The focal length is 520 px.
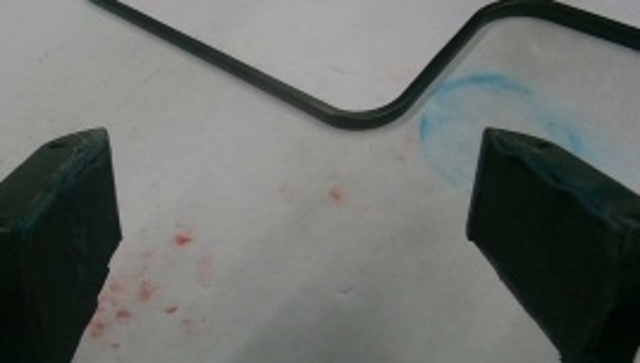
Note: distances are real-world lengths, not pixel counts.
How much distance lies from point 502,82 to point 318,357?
10.7 cm

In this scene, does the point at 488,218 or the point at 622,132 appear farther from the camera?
the point at 622,132

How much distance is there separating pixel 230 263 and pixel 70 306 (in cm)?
6.0

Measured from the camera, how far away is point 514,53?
0.596 ft

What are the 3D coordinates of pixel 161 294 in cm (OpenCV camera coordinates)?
(-4.3, 3.1, 13.5)

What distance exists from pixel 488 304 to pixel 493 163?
0.045 m

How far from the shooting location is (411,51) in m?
0.180

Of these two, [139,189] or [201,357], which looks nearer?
[201,357]

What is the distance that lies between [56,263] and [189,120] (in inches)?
3.92

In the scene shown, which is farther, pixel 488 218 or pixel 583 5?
pixel 583 5

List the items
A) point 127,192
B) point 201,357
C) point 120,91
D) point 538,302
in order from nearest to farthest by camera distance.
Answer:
1. point 538,302
2. point 201,357
3. point 127,192
4. point 120,91

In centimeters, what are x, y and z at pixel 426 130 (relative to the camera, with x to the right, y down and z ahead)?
(3.2, -1.6, 16.4)

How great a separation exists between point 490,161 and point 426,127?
6.2cm

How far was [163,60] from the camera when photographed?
189 millimetres

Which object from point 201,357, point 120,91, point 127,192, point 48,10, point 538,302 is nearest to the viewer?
point 538,302

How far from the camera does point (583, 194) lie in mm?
83

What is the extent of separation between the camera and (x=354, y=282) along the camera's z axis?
0.446ft

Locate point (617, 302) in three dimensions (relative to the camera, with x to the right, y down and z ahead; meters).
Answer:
(0.042, 0.017, 0.078)

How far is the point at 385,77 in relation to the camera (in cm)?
17.3

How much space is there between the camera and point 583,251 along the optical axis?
8.2 cm

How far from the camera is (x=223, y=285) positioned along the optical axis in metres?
0.137

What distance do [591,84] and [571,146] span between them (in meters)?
0.027

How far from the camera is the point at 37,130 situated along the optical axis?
0.172 meters
